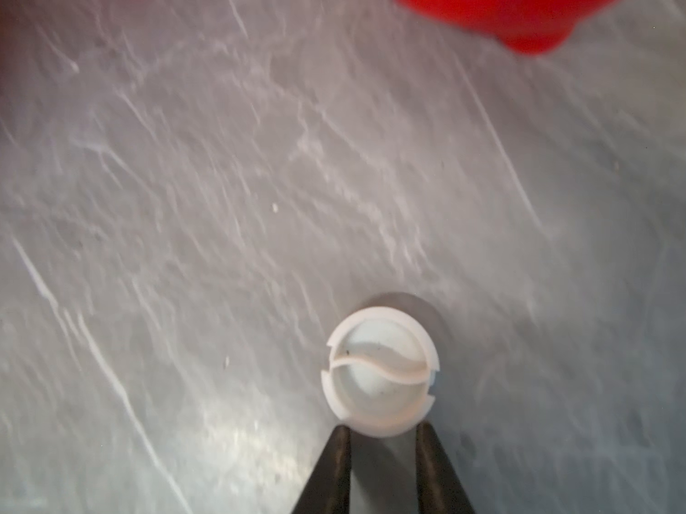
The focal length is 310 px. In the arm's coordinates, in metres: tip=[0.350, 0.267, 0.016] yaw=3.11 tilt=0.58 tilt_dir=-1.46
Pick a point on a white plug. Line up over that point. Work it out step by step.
White plug: pixel (382, 372)
Spot straight below the gripper: (385, 441)
Offset right in the image ~ -0.001 m
Offset up in the image ~ 0.020 m
Image right, in the arm's axes = (cos(yaw), sin(yaw)) = (cos(3.11), sin(3.11)) = (-1.000, 0.032)
Image up, in the arm's axes = (-sin(yaw), cos(yaw)) = (-0.032, -1.000)
Move = offset right * image right + offset up * image up = -0.001 * (-1.000, 0.032) + 0.020 * (-0.032, -1.000) = (0.000, -0.020) m
Goal = tip + move = (0.350, 0.267) + (0.000, -0.020) = (0.350, 0.247) m
Distance to move = sqrt(0.000**2 + (-0.020)**2) = 0.02000 m
Lined up already (within 0.02 m)? 0.02000 >= 0.02, so no
